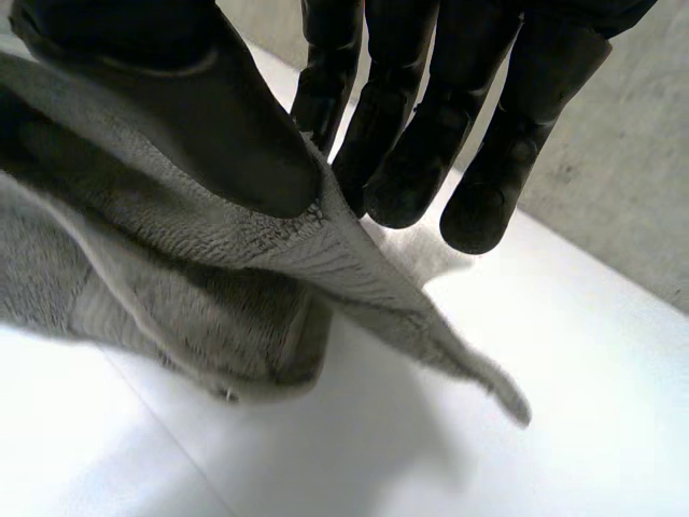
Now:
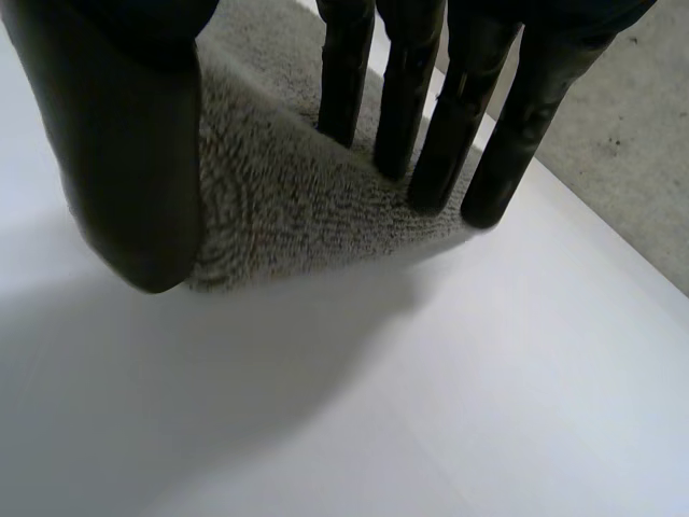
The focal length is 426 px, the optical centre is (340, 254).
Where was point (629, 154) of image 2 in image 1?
[582, 178]
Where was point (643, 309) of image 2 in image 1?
[620, 335]
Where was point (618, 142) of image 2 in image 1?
[569, 169]
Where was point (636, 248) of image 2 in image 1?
[612, 266]
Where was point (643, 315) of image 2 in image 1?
[621, 341]
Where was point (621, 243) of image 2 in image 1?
[594, 266]
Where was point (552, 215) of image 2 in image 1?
[513, 256]
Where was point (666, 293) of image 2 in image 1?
[648, 310]
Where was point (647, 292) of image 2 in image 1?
[625, 314]
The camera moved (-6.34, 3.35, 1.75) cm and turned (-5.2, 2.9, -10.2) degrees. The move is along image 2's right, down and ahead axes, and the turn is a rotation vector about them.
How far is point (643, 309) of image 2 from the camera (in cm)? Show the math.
Same point in image 1: (620, 335)
Lens distortion: small
Without the rotation = (620, 335) rotated by (5.2, -2.9, 10.2) degrees = (571, 338)
Parallax in x = 571 - 643 = -72 px
Pixels from centre = 571 - 340 = 231 px
Depth = (focal length · move right - pixels from centre · move ahead) / parallax = (426 · (-6.34) - 231 · 1.75) / (-72) = (-2700.84 - 404.25) / (-72) = -3105.09 / (-72) = 43.1 cm
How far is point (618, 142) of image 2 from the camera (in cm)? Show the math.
Same point in image 1: (569, 169)
Lens distortion: small
Without the rotation = (569, 169) rotated by (5.2, -2.9, 10.2) degrees = (560, 171)
Parallax in x = 560 - 618 = -58 px
Pixels from centre = 560 - 340 = 220 px
Depth = (focal length · move right - pixels from centre · move ahead) / parallax = (426 · (-6.34) - 220 · 1.75) / (-58) = (-2700.84 - 385) / (-58) = -3085.84 / (-58) = 53.2 cm
